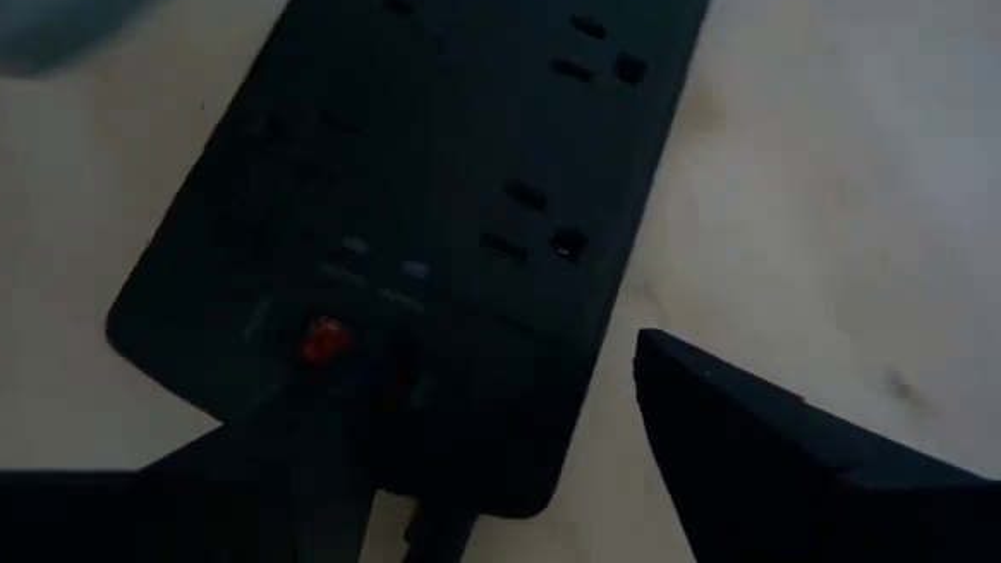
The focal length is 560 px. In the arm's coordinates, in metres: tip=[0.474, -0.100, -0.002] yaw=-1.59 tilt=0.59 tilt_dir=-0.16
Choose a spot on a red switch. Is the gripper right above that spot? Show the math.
Red switch: at (327, 340)
Spot straight below the gripper: (511, 350)
Offset right in the image ≈ -0.035 m
Offset up in the image ≈ 0.001 m
Image right, in the arm's axes = (cos(yaw), sin(yaw)) = (cos(-1.59), sin(-1.59)) = (-0.019, -1.000)
Image up, in the arm's axes = (-sin(yaw), cos(yaw)) = (1.000, -0.019)
Move = offset right · image right + offset up · image up = -0.035 · (-0.019, -1.000) + 0.001 · (1.000, -0.019) = (0.002, 0.035) m
Target = tip + move = (0.474, -0.100) + (0.002, 0.035) = (0.476, -0.065) m
Length of the move = √(0.002² + 0.035²) = 0.035 m
Lined up (within 0.02 m)? 0.035 ≥ 0.02, so no
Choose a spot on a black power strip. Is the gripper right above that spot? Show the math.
Black power strip: at (404, 217)
Spot straight below the gripper: (511, 350)
Offset right in the image ≈ -0.021 m
Offset up in the image ≈ 0.024 m
Image right, in the arm's axes = (cos(yaw), sin(yaw)) = (cos(-1.59), sin(-1.59)) = (-0.019, -1.000)
Image up, in the arm's axes = (-sin(yaw), cos(yaw)) = (1.000, -0.019)
Move = offset right · image right + offset up · image up = -0.021 · (-0.019, -1.000) + 0.024 · (1.000, -0.019) = (0.024, 0.021) m
Target = tip + move = (0.474, -0.100) + (0.024, 0.021) = (0.498, -0.079) m
Length of the move = √(0.024² + 0.021²) = 0.032 m
Lined up (within 0.02 m)? 0.032 ≥ 0.02, so no
